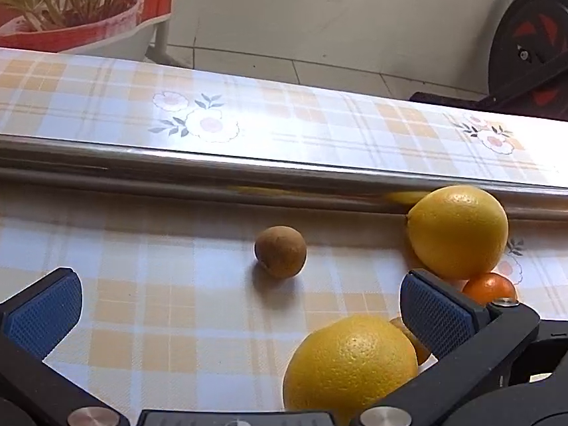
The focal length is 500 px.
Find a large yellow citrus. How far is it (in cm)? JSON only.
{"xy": [456, 229], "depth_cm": 25.8}
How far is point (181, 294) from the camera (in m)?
0.242
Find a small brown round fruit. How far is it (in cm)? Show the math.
Pixel: (279, 247)
Endpoints: (263, 232), (300, 269)
Apparent span = √((300 - 263)² + (269 - 232)²) = 52 px
Real span ≈ 2.8 cm
Depth = focal length · real span / apparent span = 500 · 2.8 / 52 = 26.9 cm
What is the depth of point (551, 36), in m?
1.110
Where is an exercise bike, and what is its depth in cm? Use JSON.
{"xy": [563, 59], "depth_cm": 104.1}
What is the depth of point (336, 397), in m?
0.167
